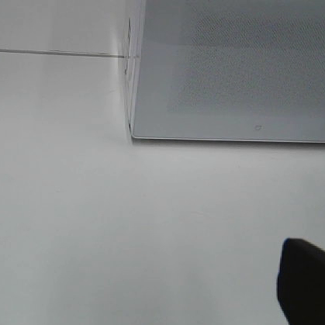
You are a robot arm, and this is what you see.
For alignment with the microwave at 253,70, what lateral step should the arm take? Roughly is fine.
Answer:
right: 16 centimeters
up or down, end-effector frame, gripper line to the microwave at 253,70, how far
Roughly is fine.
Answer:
up: 2 centimeters
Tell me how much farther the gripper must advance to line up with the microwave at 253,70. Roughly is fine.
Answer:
about 37 centimeters
